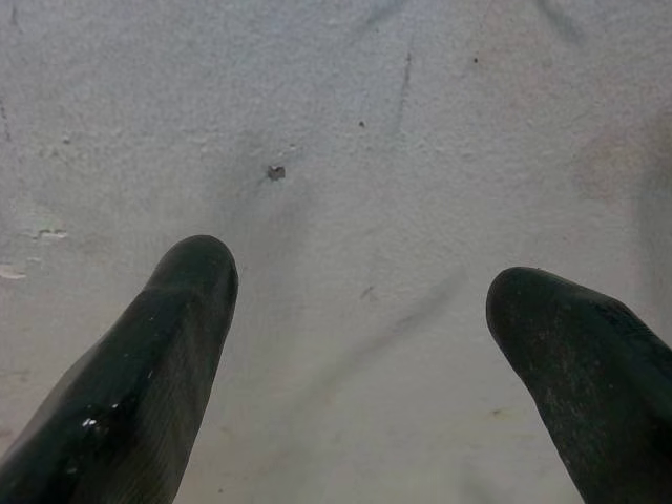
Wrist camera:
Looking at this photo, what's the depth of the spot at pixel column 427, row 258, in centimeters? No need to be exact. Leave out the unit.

21

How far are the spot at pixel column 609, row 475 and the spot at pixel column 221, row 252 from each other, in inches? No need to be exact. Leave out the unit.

3

